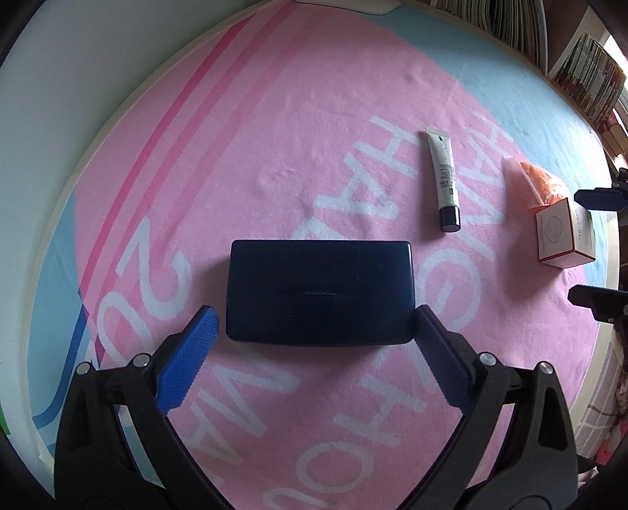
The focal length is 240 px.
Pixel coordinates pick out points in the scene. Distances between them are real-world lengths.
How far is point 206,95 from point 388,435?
287 mm

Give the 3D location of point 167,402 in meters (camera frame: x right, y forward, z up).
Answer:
(-0.048, 0.055, -0.051)

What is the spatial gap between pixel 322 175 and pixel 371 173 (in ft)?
0.10

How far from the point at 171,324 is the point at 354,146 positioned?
0.16m

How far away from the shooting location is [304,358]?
0.12 meters

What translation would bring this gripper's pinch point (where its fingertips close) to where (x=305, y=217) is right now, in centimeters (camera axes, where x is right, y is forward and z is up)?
(-0.5, 0.5, 5.0)

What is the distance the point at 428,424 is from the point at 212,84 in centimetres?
31.0

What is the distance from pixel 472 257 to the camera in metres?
0.13

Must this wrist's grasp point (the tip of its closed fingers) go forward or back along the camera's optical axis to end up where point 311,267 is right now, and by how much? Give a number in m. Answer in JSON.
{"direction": "back", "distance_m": 0.023}

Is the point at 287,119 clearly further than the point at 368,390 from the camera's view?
Yes

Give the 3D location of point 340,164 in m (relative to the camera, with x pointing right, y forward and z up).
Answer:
(0.016, 0.144, 0.050)

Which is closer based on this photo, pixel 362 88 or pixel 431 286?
pixel 431 286

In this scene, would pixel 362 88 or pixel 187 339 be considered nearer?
pixel 187 339

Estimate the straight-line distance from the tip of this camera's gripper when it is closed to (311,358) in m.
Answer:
0.03

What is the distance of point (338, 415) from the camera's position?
0.355 ft

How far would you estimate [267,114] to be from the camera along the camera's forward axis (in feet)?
0.52

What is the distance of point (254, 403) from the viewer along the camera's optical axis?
0.11 meters

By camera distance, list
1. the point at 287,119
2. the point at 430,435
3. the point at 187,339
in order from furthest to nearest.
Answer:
the point at 287,119 > the point at 430,435 > the point at 187,339

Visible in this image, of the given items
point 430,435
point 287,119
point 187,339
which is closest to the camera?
point 187,339

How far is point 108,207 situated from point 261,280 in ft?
0.52

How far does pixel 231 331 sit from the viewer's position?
104 mm

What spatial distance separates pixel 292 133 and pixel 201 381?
168mm

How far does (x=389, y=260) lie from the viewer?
108 millimetres

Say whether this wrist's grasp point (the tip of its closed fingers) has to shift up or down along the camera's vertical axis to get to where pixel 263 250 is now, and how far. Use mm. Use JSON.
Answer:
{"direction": "up", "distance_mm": 33}

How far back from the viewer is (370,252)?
0.11 metres

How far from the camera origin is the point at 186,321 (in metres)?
0.12

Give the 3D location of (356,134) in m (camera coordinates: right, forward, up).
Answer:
(0.028, 0.149, 0.074)
